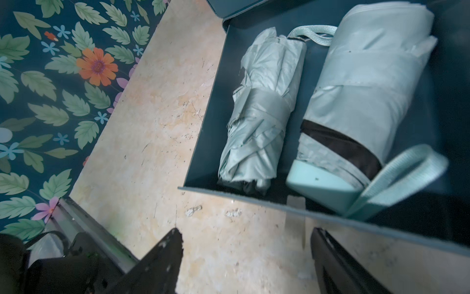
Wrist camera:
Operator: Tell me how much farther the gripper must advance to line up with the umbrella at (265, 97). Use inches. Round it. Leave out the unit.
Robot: 3
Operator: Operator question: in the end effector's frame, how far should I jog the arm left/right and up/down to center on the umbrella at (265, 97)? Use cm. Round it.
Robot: right 2 and up 6
